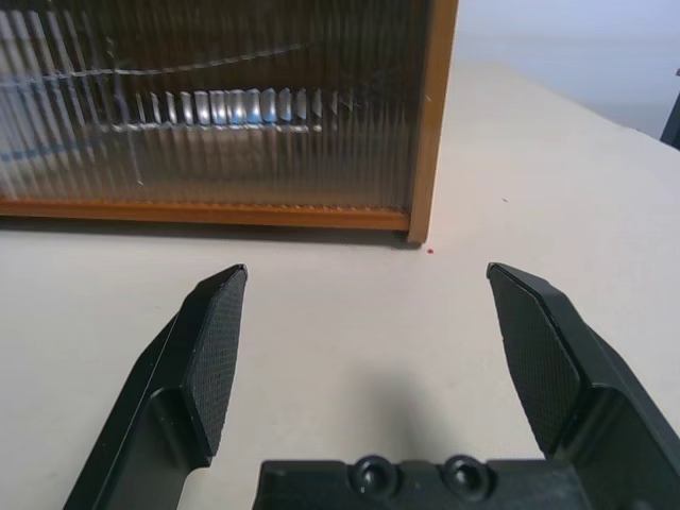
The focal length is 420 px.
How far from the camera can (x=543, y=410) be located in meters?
0.078

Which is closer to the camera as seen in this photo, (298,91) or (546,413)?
(546,413)

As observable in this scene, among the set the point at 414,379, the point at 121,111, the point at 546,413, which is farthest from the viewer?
the point at 121,111

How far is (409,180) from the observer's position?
8.69 inches

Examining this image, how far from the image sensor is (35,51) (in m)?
0.197

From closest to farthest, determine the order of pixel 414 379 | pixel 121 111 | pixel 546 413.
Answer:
pixel 546 413 < pixel 414 379 < pixel 121 111

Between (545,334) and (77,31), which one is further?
(77,31)

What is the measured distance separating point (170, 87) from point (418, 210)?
0.453 ft

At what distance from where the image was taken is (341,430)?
142 mm

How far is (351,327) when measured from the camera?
0.183 m

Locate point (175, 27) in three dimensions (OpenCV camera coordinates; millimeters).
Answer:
(-72, -103, 187)

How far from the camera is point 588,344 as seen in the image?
0.073m

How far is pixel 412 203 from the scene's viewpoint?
0.717ft

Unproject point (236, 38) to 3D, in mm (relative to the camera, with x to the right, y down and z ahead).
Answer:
(-44, -98, 188)

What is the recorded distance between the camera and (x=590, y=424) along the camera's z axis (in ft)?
0.226

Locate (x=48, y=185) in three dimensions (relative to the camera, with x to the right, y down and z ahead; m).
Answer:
(-0.164, -0.040, 0.237)

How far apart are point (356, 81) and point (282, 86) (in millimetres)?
35

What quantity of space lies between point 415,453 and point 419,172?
0.130 m

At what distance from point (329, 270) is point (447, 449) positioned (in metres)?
0.110

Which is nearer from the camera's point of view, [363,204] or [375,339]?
[375,339]

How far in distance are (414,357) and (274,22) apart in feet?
0.509

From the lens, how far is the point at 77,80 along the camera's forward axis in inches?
8.04
